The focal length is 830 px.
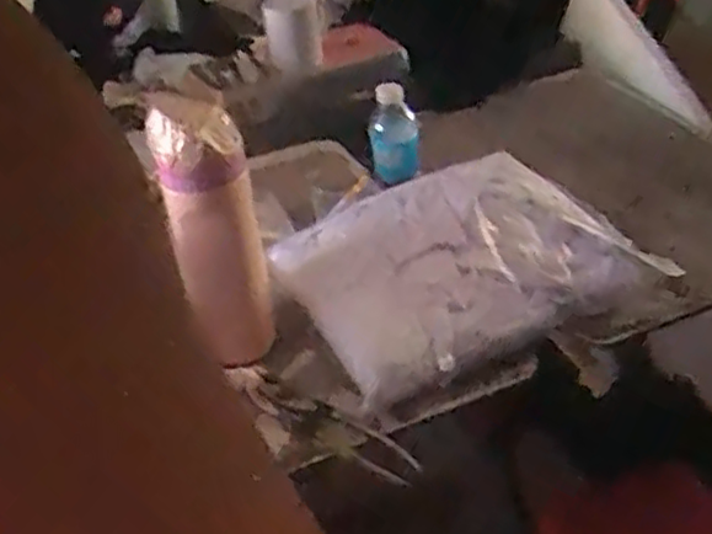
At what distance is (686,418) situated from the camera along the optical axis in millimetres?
1346

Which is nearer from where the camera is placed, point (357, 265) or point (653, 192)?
point (357, 265)

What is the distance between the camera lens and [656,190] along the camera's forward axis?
1.044 m

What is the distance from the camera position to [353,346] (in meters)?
0.816

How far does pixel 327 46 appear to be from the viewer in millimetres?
1334

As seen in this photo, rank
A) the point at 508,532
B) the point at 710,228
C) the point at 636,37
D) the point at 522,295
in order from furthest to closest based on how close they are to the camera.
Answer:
the point at 508,532
the point at 636,37
the point at 710,228
the point at 522,295

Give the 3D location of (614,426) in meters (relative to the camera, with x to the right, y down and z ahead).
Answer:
(0.435, 0.268, 1.403)

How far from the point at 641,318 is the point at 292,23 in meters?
0.717

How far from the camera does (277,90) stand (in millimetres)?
1290

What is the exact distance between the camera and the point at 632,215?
3.511 ft

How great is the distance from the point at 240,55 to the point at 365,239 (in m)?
0.532

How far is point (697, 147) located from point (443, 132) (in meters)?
0.583

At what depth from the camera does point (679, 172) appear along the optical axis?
1.164 metres

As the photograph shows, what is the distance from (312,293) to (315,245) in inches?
2.28

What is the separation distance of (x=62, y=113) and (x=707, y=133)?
107.3 cm

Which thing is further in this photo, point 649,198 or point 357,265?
point 649,198

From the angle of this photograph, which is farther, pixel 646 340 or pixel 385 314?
pixel 646 340

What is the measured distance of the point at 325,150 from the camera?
45.22 inches

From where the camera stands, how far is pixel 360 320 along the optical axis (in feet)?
2.743

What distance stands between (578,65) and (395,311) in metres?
0.731

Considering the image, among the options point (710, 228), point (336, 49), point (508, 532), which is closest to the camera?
point (710, 228)

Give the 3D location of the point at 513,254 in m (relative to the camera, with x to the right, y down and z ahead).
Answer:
(0.159, -0.013, 0.838)

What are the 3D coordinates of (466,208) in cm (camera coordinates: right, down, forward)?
(11.4, -6.0, 85.4)
